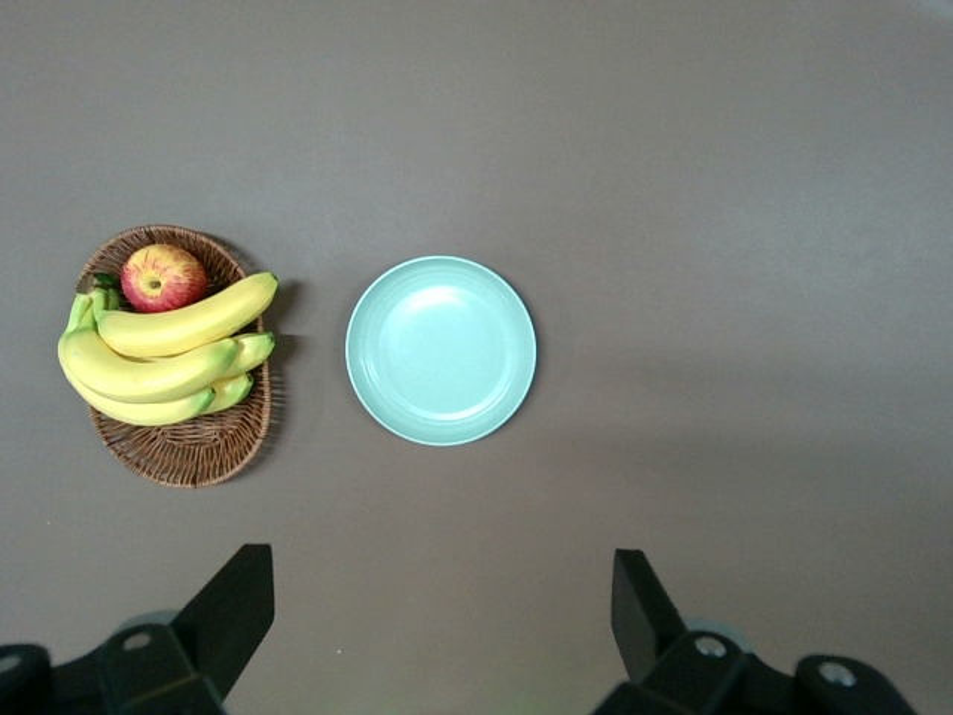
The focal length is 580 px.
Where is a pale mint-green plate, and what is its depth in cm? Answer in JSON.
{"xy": [441, 338], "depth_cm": 62.1}
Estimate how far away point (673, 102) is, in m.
0.582
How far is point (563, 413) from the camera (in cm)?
63.1
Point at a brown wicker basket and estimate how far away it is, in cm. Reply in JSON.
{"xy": [203, 450], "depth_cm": 64.2}
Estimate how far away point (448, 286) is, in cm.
61.2
